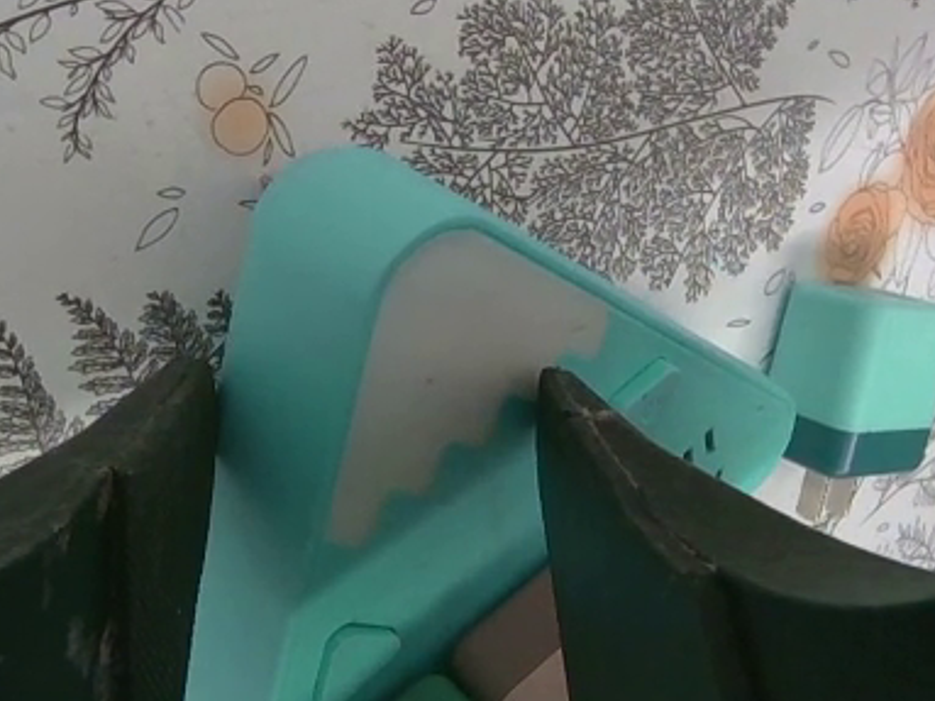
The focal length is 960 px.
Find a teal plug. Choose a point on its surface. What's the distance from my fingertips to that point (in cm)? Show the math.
Where the fingertips would meet: pixel (369, 384), depth ≈ 14.9 cm
Teal plug: pixel (862, 352), depth ≈ 22.6 cm
Forward = object depth − fingertip depth = 22.6 − 14.9 = 7.7 cm
Right of the fingertips ≈ 11.8 cm
Down from the fingertips ≈ 0.3 cm
Straight-line distance = √(forward² + right² + down²) = √(7.7² + 11.8² + 0.3²) = 14.1 cm
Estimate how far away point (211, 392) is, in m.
0.14
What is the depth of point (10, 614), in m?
0.07
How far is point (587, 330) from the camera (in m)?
0.15
